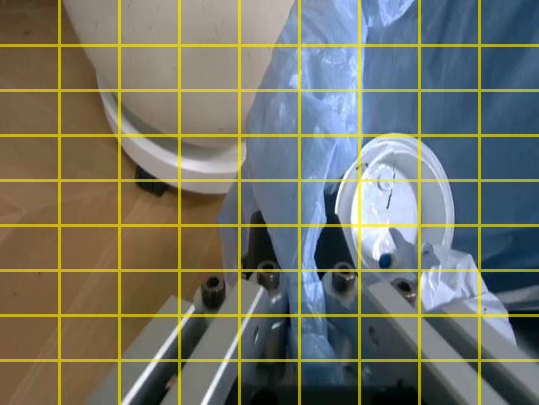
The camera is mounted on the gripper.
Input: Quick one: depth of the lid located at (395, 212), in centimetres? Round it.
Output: 20 cm
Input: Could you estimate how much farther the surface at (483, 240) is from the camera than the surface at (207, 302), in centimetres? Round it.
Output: 10 cm
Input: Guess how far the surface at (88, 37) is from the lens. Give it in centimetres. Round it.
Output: 31 cm
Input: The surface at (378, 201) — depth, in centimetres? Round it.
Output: 20 cm
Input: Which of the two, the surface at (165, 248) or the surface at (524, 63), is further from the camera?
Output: the surface at (165, 248)
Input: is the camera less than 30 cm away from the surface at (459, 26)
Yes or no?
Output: yes
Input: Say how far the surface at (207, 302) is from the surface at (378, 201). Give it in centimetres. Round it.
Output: 15 cm
